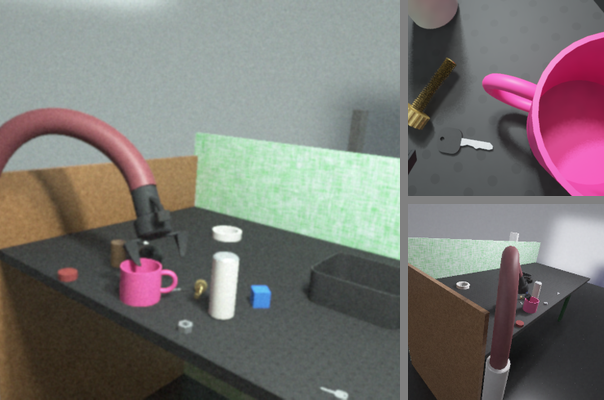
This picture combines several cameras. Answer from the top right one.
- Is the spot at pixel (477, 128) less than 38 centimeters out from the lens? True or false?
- True.
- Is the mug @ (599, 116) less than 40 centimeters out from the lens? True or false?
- True.
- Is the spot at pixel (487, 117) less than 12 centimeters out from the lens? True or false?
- False.
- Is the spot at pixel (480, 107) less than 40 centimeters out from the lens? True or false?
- True.
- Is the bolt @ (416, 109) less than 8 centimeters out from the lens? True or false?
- False.
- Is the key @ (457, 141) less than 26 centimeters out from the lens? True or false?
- True.
